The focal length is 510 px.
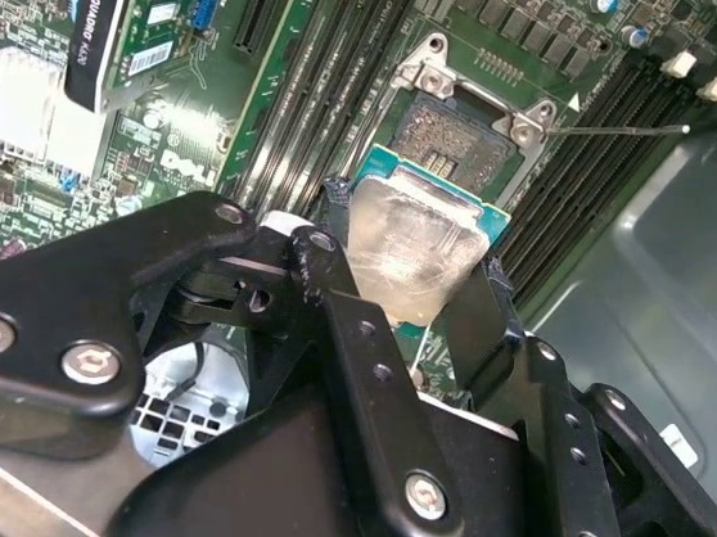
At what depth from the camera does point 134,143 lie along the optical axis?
22.9 centimetres

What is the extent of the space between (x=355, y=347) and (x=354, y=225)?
6.5cm

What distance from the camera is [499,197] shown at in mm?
239

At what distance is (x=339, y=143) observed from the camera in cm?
22.6

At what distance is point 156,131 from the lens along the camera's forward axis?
226 mm

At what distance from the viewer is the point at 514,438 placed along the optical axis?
0.296ft

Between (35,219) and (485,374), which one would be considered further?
(35,219)

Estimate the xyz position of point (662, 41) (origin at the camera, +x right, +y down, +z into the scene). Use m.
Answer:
(0.114, -0.085, 0.187)

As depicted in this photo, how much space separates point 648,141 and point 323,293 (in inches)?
7.82

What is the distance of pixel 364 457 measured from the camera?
0.064 meters

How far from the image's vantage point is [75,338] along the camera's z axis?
62 mm

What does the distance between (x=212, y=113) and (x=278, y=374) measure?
158 mm

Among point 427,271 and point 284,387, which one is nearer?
point 284,387

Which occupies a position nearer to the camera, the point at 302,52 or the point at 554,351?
the point at 554,351

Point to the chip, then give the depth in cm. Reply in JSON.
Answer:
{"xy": [416, 247], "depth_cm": 14.5}

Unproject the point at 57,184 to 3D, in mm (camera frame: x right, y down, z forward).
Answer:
(-139, -39, 239)

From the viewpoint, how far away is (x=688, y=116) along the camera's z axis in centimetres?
21.7

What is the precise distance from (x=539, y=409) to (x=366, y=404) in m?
0.040
